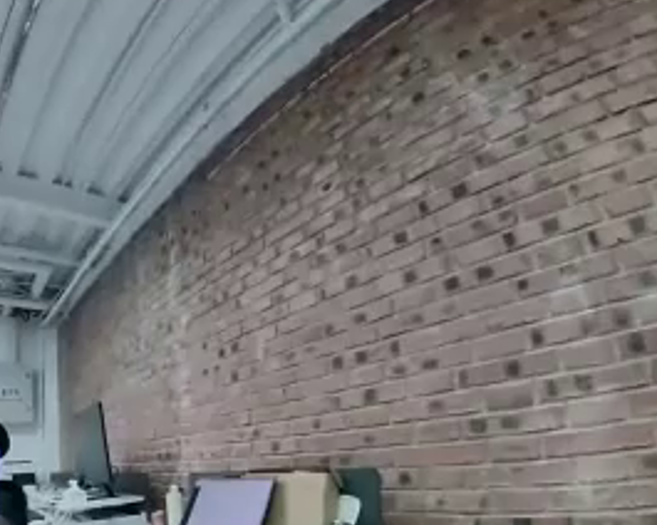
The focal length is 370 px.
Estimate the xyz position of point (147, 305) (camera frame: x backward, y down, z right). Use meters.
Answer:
(-1.902, 0.196, -0.969)

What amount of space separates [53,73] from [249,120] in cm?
96.2

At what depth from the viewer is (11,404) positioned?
2.32 metres

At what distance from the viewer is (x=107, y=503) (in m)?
1.14

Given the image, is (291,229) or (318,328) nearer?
(318,328)

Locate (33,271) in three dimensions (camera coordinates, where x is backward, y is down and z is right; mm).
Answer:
(-2404, -93, -2239)

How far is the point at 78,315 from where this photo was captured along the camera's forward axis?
2660 millimetres

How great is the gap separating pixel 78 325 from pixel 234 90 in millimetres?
2274

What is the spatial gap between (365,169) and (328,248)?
27.0cm

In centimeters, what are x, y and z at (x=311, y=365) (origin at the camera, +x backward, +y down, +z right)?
(-116.6, 31.4, -4.5)

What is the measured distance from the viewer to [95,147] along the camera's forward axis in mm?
1975

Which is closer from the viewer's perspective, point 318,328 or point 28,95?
point 318,328

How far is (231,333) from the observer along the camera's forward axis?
142.3 centimetres

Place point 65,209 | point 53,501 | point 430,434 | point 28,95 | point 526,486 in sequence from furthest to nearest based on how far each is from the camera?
point 65,209, point 28,95, point 53,501, point 430,434, point 526,486

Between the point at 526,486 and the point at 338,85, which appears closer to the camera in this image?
the point at 526,486

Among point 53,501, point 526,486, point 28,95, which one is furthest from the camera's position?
point 28,95

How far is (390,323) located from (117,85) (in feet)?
5.63

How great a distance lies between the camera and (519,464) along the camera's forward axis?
761 millimetres

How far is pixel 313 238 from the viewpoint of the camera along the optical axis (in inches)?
51.60

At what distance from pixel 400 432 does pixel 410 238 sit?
0.51 meters

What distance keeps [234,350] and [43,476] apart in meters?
2.67

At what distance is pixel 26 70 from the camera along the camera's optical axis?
4.713ft

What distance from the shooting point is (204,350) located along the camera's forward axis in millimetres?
1504
